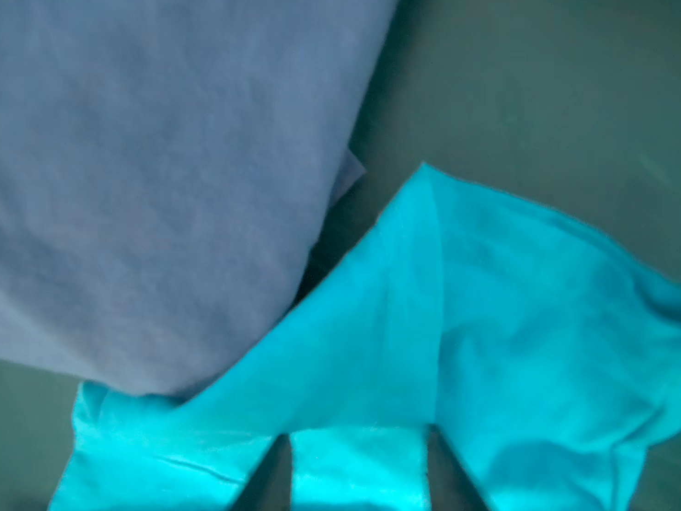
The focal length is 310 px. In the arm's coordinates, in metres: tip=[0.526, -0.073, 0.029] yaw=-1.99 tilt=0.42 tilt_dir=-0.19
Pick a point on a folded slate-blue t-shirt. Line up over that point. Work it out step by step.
Folded slate-blue t-shirt: at (136, 150)
Going straight down, the gripper lands at: (361, 395)
Error right in the image: about -0.047 m
Error up in the image: about 0.072 m
Image right, in the arm's axes = (cos(yaw), sin(yaw)) = (cos(-1.99), sin(-1.99)) = (-0.407, -0.913)
Image up, in the arm's axes = (-sin(yaw), cos(yaw)) = (0.913, -0.407)
Move = error right * image right + error up * image up = -0.047 * (-0.407, -0.913) + 0.072 * (0.913, -0.407) = (0.085, 0.014) m
New position = tip + move = (0.526, -0.073) + (0.085, 0.014) = (0.611, -0.059) m
Distance to move = sqrt(0.085^2 + 0.014^2) = 0.086 m
Lined up before moving (within 0.02 m)? 0.086 >= 0.02, so no
